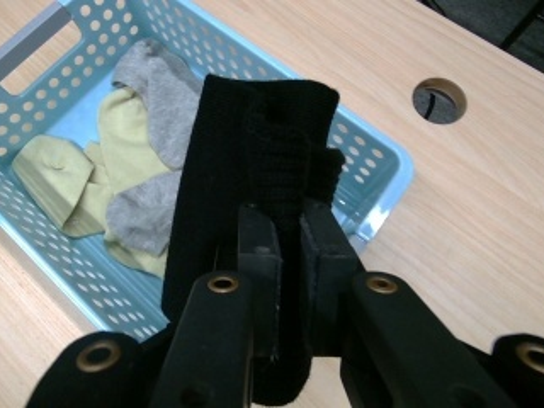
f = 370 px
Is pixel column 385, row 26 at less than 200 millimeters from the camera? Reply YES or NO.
NO.

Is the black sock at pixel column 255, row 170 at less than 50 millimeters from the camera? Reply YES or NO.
NO.

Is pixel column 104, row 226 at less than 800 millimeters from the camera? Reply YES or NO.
YES.

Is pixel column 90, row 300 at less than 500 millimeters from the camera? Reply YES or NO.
YES.

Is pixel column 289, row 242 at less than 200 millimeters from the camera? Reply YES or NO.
YES.

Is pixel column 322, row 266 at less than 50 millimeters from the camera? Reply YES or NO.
NO.

